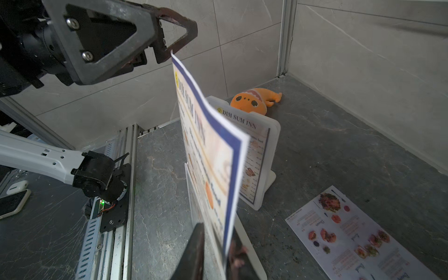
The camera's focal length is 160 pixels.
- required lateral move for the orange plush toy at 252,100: right
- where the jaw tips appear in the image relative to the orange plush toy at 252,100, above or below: below
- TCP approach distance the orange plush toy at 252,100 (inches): 17
